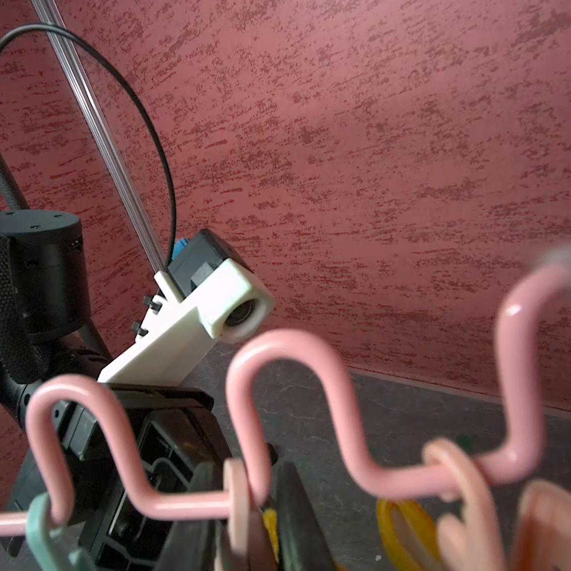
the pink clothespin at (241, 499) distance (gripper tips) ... 19 millimetres
